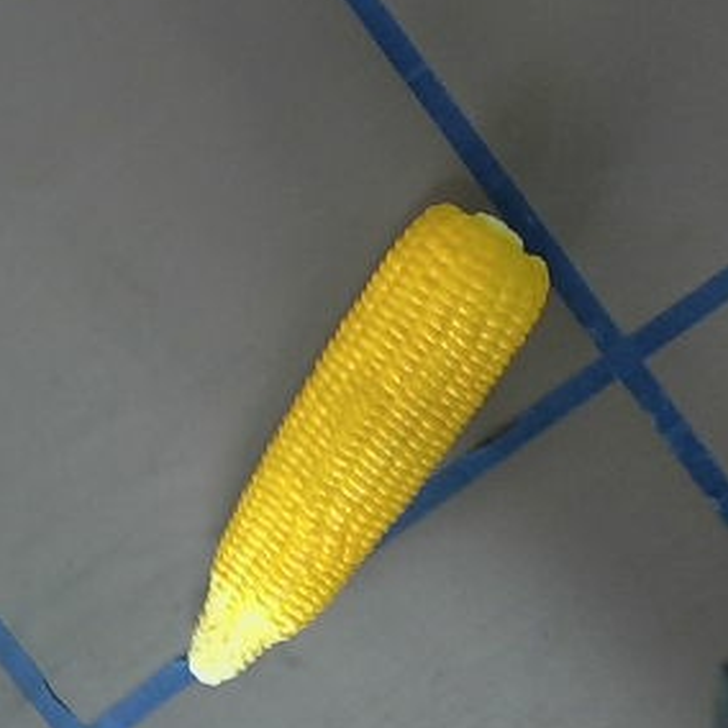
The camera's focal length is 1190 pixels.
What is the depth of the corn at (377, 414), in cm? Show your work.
Actual span ~ 18.5 cm
Edge pixels: (200, 680), (503, 226)
Span in the image = sqrt((503 - 200)**2 + (680 - 226)**2) = 546 px
Distance from the camera = focal length * actual span / span in the image = 1190 * 18.5 / 546 = 40.3 cm
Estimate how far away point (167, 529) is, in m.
0.427
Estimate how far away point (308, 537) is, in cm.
38.0
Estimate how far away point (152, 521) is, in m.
0.427
